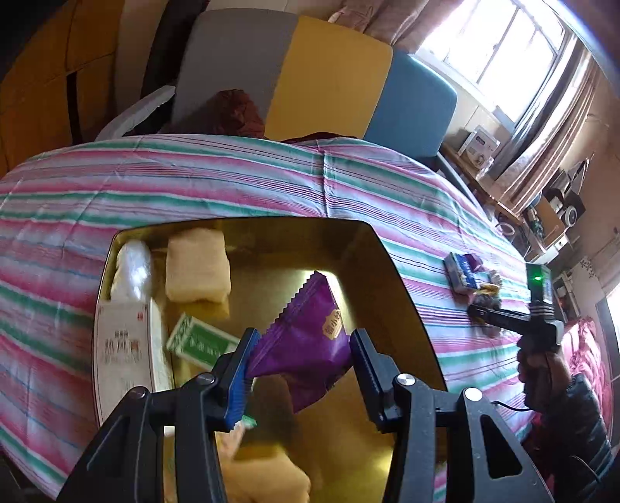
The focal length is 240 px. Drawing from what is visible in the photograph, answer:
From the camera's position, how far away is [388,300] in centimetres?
24.3

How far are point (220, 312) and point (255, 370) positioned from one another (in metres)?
0.138

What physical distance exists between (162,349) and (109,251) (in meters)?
0.102

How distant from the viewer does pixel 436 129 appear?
0.794m

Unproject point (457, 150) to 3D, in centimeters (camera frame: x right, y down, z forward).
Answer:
(92.0, -71.4, 108.1)

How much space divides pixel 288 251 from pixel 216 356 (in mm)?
152

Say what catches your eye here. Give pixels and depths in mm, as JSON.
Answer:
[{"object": "open gold box", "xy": [368, 277], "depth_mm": 271}, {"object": "green pack", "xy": [202, 342], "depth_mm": 158}, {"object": "purple snack packet", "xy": [305, 344], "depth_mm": 94}, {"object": "white carton", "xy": [124, 355], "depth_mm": 118}]

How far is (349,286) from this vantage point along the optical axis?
10.70 inches

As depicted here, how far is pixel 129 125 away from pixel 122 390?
2.133 ft

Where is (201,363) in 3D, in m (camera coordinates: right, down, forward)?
(-0.074, 0.067, 0.151)

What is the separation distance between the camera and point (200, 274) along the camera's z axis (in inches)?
7.14

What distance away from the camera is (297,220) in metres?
0.242

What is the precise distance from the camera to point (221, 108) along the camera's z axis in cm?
64.3

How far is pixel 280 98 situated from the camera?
2.264 feet

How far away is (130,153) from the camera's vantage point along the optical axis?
0.975ft

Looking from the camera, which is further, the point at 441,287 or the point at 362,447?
the point at 441,287

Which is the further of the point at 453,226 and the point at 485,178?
the point at 485,178

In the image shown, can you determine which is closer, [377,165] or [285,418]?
[285,418]
